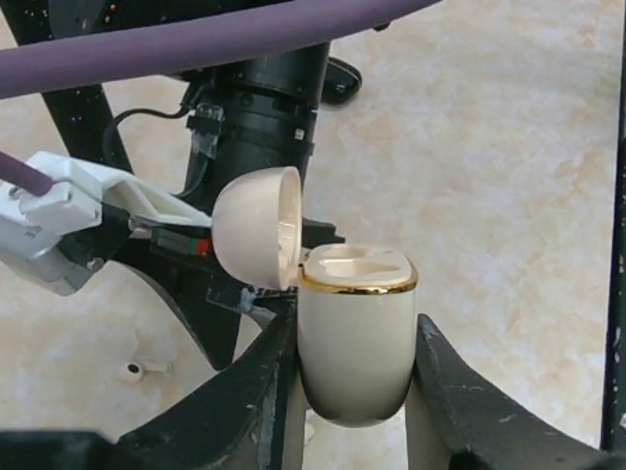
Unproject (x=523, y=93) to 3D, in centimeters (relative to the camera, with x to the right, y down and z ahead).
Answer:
(20.2, -13.5, 56.8)

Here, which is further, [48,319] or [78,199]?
[48,319]

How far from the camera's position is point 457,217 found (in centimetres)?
47.6

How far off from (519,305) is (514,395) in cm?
7.0

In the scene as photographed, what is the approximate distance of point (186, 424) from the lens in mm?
81

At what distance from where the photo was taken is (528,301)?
1.404ft

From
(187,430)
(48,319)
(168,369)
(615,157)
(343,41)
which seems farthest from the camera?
(343,41)

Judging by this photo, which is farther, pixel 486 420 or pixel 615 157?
pixel 615 157

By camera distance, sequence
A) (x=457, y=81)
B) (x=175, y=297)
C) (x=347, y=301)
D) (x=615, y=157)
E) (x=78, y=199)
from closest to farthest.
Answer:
(x=347, y=301)
(x=78, y=199)
(x=175, y=297)
(x=615, y=157)
(x=457, y=81)

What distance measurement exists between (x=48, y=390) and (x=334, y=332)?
1.160ft

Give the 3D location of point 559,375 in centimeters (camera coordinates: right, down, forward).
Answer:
(16.6, 9.4, 39.2)

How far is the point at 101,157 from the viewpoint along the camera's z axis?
1.478ft

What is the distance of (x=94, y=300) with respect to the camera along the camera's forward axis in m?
0.439

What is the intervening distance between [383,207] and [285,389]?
1.291 ft

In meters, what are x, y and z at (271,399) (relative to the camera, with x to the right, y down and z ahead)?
(-0.006, 0.025, 0.093)

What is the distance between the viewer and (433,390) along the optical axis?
93 millimetres

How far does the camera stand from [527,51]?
607 mm

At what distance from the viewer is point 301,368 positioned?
0.370 feet

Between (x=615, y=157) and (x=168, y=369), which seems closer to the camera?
(x=168, y=369)

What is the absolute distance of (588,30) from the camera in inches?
24.74

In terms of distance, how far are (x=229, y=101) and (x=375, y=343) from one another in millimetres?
191

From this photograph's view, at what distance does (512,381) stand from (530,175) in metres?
0.193

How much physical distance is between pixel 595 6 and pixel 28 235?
2.150 feet
